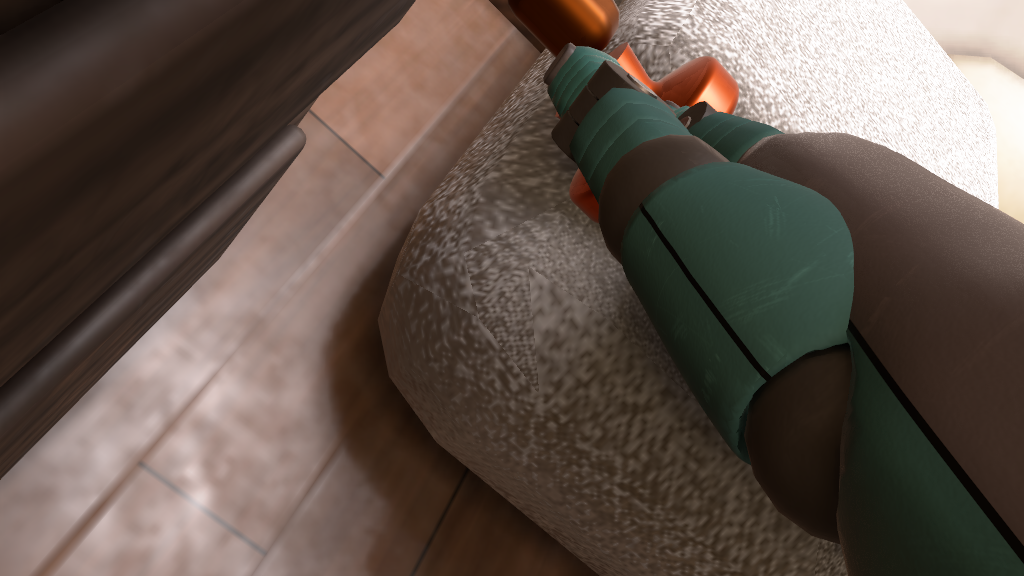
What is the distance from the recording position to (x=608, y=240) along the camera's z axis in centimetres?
11.7

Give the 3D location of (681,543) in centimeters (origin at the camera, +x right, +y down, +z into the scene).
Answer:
(15.8, 23.8, 73.1)

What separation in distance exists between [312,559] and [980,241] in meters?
0.762

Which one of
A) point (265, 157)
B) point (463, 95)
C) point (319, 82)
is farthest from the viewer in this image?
point (463, 95)

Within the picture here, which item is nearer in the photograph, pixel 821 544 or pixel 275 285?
pixel 821 544

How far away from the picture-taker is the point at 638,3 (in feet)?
2.129

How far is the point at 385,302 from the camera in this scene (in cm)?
77.8

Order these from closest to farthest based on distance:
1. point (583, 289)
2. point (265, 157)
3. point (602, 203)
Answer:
point (602, 203)
point (265, 157)
point (583, 289)

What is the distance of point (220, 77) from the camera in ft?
0.573

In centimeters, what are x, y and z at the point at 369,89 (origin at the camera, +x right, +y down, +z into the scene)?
(-18.6, -26.0, 102.7)

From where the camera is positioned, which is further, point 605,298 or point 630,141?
point 605,298

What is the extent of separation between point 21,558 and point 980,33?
4.412 feet

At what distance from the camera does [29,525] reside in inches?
24.84

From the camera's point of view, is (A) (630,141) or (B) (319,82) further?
(B) (319,82)

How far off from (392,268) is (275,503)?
307 millimetres

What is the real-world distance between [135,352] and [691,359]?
73.8 cm

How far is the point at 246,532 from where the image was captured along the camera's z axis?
726mm

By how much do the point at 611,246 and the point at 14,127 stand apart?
88 millimetres

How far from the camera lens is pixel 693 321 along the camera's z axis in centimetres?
9.3

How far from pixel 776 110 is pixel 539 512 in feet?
1.445

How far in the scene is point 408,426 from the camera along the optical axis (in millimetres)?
869

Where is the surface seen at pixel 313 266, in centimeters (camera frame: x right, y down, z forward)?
(-22.1, -2.4, 87.6)

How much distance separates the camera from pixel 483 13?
1228 mm
